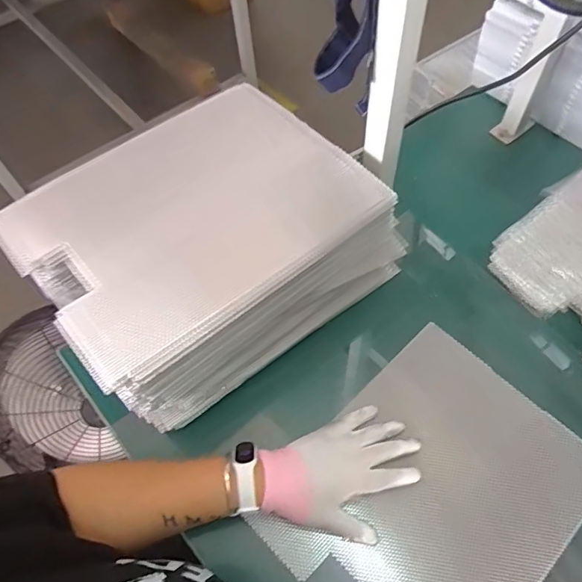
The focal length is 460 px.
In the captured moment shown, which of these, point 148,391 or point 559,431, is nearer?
point 148,391

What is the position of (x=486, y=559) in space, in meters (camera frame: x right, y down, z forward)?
(0.212, 0.291, 0.455)

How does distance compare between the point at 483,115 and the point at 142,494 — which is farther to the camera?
the point at 483,115

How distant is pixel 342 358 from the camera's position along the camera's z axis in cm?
99.4

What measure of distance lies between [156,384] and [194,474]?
0.097 m

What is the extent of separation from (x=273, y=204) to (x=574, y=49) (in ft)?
1.590

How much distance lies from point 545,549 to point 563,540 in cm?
2.1

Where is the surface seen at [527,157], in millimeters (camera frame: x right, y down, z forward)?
(387, -217, 749)

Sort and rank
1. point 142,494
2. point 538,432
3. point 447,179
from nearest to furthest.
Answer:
point 142,494 → point 538,432 → point 447,179

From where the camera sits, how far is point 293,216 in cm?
58.2

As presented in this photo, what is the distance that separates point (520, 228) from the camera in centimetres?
57.7

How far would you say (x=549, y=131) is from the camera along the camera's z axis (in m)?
0.755

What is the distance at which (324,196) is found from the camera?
578 millimetres

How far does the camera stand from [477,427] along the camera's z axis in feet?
1.707

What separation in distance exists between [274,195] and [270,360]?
20.1 cm

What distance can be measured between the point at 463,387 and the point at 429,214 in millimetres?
288

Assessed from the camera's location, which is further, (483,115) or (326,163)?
(483,115)

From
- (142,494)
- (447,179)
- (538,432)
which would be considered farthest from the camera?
(447,179)

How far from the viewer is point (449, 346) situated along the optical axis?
1.827 feet

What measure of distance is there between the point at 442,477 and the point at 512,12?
0.673 metres

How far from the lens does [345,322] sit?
987 mm

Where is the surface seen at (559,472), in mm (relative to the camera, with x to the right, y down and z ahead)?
(303, 205, 478)

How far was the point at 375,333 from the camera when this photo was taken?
3.209ft
